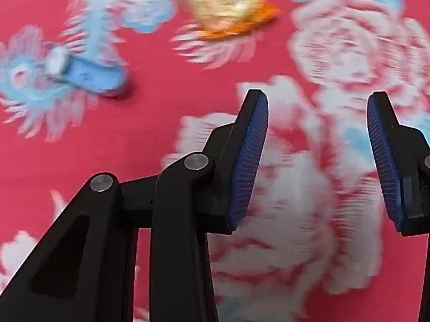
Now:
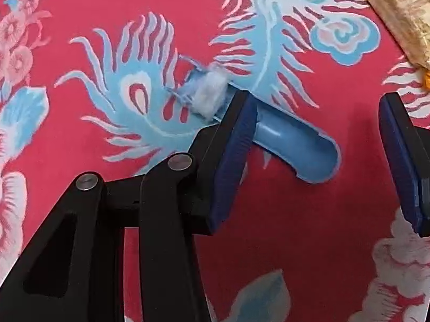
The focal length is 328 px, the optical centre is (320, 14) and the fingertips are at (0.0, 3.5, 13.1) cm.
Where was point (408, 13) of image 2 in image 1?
out of view
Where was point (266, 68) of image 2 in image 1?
[93, 44]
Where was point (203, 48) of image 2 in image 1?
[57, 40]
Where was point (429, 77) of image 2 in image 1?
[205, 30]
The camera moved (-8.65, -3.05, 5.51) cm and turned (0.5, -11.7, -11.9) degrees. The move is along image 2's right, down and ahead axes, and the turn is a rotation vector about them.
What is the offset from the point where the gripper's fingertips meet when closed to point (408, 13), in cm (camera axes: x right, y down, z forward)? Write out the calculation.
Match in image 1: out of view, so can't triangulate
Depth ≈ 16.3 cm
Right of the camera = (x − centre x) × depth / focal length = (408 − 320) × 16.3 / 328 = 4.4 cm
Down from the camera = (y − centre y) × depth / focal length = (13 − 14) × 16.3 / 328 = 0.0 cm
From the fingertips = (right, down, depth) − fingertips = (4.4, 0.0, 16.3) − (0.0, 3.5, 13.1) = (4.4, -3.5, 3.2) cm
Is that point where the fingertips would close? no
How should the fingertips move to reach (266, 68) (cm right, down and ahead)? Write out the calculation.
Match in image 1: (93, 44)
Lens distortion: too large to triangulate
Depth ≈ 14.8 cm
Right of the camera = (x − centre x) × depth / focal length = (266 − 320) × 14.8 / 328 = -2.4 cm
Down from the camera = (y − centre y) × depth / focal length = (68 − 14) × 14.8 / 328 = 2.4 cm
From the fingertips = (right, down, depth) − fingertips = (-2.4, 2.4, 14.8) − (0.0, 3.5, 13.1) = (-2.4, -1.1, 1.7) cm
Is that point where the fingertips would close? no
